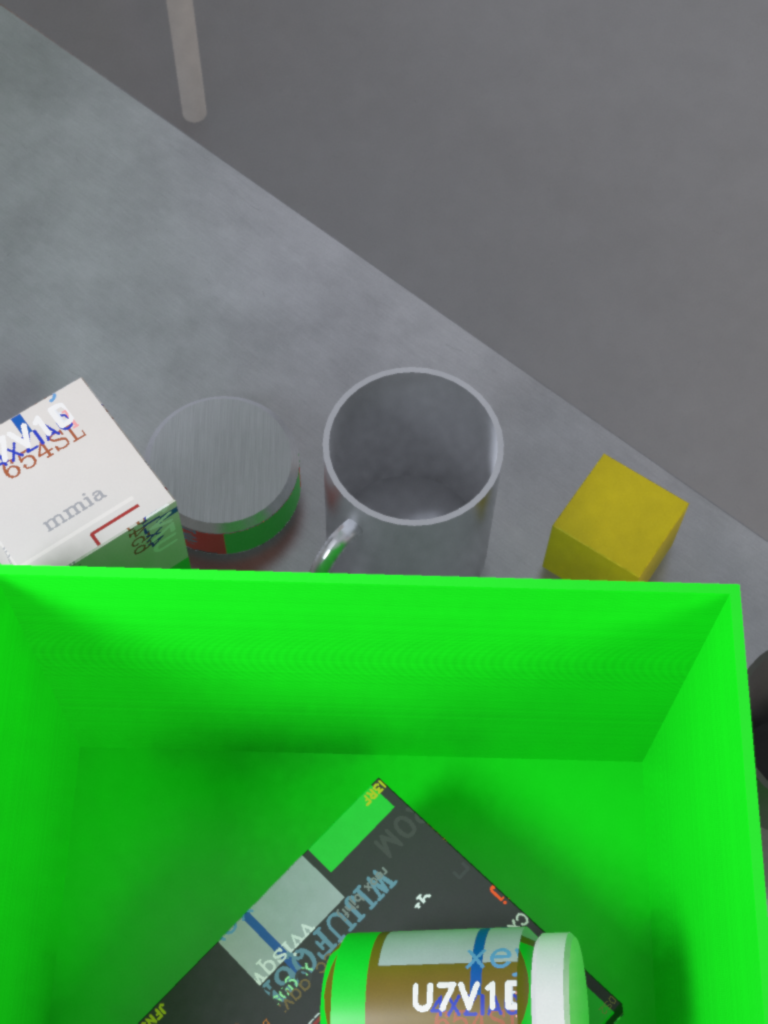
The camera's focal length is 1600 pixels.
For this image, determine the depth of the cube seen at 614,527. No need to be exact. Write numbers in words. eighty-three centimetres
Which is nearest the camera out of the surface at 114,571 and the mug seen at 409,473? the surface at 114,571
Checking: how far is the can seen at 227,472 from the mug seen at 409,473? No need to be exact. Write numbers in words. ten centimetres
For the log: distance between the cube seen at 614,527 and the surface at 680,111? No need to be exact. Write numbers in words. one hundred eighteen centimetres
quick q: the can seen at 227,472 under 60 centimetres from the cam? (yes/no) no
